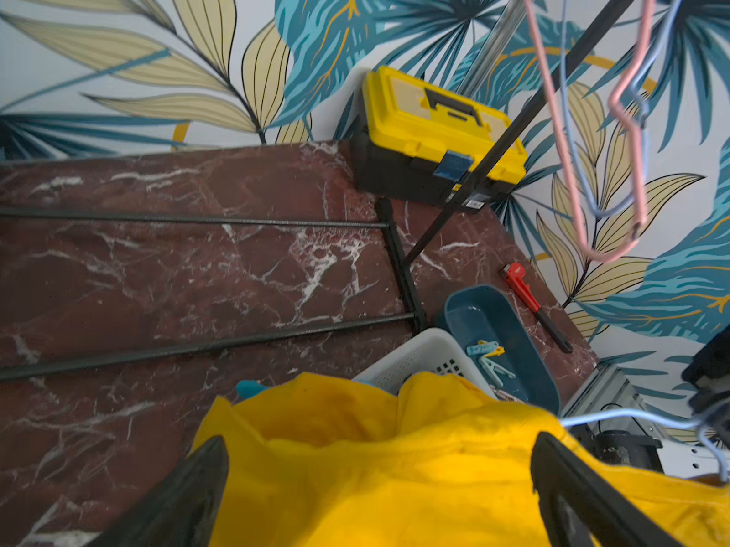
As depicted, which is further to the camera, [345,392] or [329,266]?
[329,266]

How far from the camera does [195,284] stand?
0.452m

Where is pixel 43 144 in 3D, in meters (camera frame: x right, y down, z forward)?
(-0.461, -0.174, 0.464)

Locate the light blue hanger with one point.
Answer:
(625, 415)

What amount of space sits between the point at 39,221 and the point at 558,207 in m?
0.939

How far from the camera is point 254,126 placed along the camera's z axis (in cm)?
60.9

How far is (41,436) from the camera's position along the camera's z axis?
0.330 metres

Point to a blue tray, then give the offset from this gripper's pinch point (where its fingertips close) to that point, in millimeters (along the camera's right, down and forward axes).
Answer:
(473, 312), offset (215, 25, 513)

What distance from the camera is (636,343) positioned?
65.6cm

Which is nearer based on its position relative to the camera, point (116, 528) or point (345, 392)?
point (116, 528)

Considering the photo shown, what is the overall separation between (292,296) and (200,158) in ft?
0.950

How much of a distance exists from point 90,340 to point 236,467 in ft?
0.998

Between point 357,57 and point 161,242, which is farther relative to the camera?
point 357,57

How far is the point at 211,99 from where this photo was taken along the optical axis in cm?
52.8

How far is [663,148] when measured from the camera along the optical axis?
1.760 ft

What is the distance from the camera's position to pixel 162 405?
37.5 cm

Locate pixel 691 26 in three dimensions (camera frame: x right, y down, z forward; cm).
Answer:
(53.5, -37.9, 47.3)

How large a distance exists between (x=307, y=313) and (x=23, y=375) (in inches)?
12.19

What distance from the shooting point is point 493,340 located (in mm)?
596
